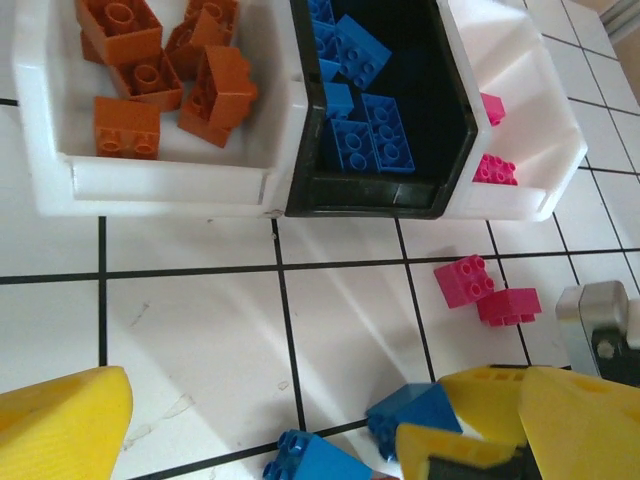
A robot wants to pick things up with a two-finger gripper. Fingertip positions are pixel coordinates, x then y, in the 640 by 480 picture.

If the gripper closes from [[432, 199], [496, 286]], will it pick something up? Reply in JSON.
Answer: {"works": false, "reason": "finger_hits_object"}

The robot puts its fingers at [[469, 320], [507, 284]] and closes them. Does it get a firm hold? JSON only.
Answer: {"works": true}

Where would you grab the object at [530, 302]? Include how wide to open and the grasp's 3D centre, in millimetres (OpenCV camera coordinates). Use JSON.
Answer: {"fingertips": [[451, 247], [514, 340]], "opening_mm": 87, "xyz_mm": [128, 40, 307]}

